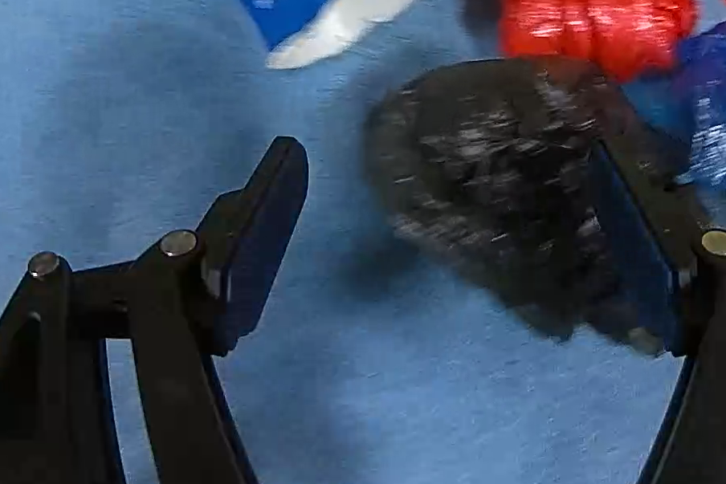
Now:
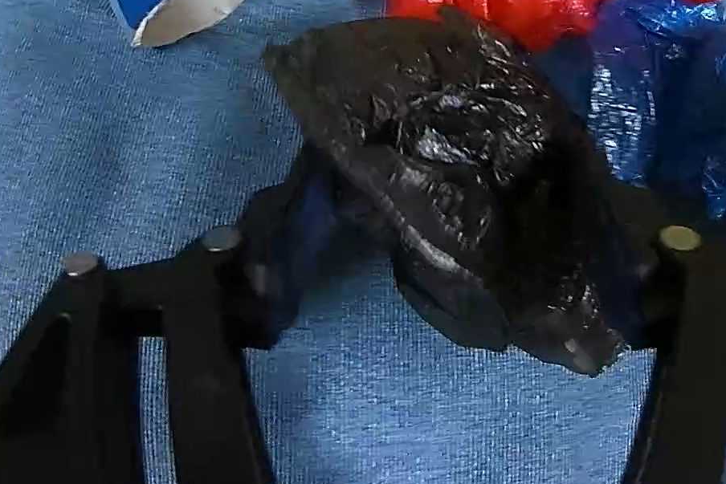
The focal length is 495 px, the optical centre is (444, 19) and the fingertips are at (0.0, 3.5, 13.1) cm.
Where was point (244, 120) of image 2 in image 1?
[363, 138]
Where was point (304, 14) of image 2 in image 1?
[418, 43]
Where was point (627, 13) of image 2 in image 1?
[716, 51]
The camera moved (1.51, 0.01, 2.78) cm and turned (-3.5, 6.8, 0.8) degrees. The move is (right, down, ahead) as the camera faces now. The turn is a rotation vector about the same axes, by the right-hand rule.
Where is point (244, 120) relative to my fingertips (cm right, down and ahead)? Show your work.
In image 1: (363, 138)
Lens distortion: too large to triangulate
Depth by eye ≈ 13.8 cm
Right of the camera ≈ -6.0 cm
Down from the camera ≈ 3.1 cm
From the fingertips = (right, down, depth) - fingertips = (-6.0, 3.1, 13.8) - (0.0, 3.5, 13.1) = (-6.0, -0.4, 0.7) cm
Would closing now pinch that exact spot? no
